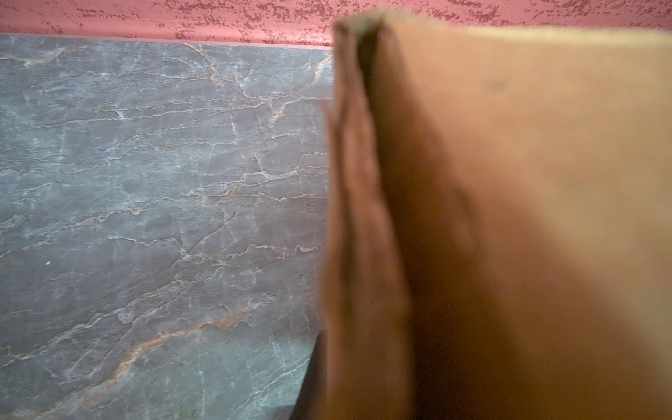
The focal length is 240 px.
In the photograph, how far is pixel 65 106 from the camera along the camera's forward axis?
21.5 cm

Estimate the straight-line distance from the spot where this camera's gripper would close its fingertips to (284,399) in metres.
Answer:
0.082

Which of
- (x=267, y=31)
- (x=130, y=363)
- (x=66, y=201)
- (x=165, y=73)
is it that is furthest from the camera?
(x=267, y=31)

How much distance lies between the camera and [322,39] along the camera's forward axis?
0.274m

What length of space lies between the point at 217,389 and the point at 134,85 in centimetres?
25.9

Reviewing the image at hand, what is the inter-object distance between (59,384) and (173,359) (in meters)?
0.065

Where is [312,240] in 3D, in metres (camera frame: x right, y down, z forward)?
(-0.016, 0.023, 0.181)

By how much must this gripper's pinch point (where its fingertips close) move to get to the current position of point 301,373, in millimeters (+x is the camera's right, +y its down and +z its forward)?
(-20, 46, 55)

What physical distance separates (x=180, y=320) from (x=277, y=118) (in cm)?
16.9

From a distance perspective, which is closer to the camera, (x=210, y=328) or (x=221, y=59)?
(x=210, y=328)

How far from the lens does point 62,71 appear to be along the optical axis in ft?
0.753

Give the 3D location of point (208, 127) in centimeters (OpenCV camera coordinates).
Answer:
(-11.3, -6.9, 21.4)

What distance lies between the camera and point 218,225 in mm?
181

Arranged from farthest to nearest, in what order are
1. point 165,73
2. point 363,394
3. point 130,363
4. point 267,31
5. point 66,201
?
1. point 267,31
2. point 165,73
3. point 66,201
4. point 130,363
5. point 363,394

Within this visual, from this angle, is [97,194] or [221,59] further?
[221,59]

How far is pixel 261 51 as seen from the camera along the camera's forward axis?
0.251 m

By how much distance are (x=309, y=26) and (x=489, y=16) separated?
200mm

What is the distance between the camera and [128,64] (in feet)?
0.778

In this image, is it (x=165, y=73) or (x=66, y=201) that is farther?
(x=165, y=73)

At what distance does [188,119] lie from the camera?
216 millimetres

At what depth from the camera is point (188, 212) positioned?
0.605ft

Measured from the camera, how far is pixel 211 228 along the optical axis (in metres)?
0.181

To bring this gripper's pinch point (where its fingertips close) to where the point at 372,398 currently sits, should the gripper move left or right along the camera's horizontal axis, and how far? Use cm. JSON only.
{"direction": "right", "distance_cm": 1.8}

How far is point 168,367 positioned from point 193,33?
1.035 feet

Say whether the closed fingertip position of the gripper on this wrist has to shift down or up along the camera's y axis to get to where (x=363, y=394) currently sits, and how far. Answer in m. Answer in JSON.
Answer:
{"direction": "down", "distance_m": 0.022}

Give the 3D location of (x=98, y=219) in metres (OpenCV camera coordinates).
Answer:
(-0.178, 0.008, 0.179)

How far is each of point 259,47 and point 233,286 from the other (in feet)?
0.755
